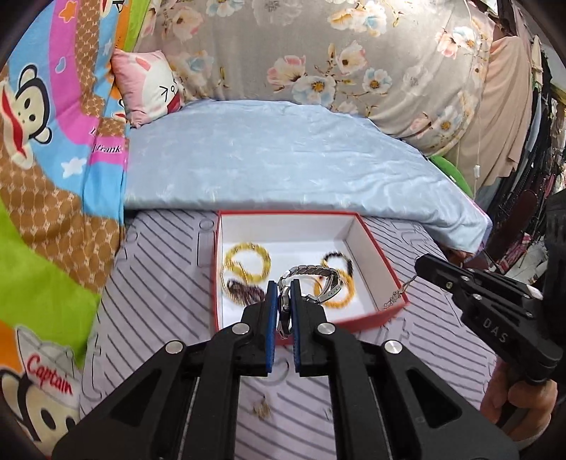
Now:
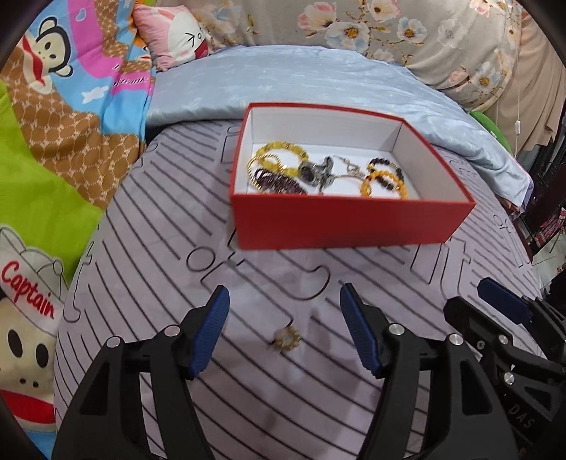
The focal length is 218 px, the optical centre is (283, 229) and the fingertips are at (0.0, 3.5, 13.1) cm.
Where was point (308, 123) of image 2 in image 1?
[270, 226]
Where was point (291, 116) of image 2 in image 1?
[255, 221]
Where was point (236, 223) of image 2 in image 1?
[216, 328]
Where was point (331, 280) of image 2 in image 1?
[290, 370]
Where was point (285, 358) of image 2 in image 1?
[263, 421]
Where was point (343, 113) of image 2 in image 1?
[300, 215]
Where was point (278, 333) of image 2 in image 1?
[255, 405]
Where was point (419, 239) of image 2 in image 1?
[360, 328]
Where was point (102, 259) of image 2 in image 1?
[112, 352]
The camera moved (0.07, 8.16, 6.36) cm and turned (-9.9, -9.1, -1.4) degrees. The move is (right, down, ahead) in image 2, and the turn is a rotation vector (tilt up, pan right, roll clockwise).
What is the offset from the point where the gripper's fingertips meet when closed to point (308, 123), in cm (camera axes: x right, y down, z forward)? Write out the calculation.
Match in image 1: (270, 226)
Lens distortion: too large to triangulate
Estimated depth ≈ 27.3 cm
Right of the camera ≈ 3.4 cm
Down from the camera ≈ -14.6 cm
Offset = (right, down, depth) - fingertips = (3.4, -14.6, 27.3) - (0.0, 3.5, 13.1) = (3.4, -18.1, 14.2) cm
Would closing now pinch that exact spot? no
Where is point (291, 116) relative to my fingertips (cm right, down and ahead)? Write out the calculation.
Match in image 1: (255, 221)
Lens distortion: too large to triangulate
Estimated depth ≈ 26.4 cm
Right of the camera ≈ 1.1 cm
Down from the camera ≈ -15.2 cm
Offset = (right, down, depth) - fingertips = (1.1, -15.2, 26.4) - (0.0, 3.5, 13.1) = (1.1, -18.7, 13.3) cm
Would closing now pinch that exact spot? no
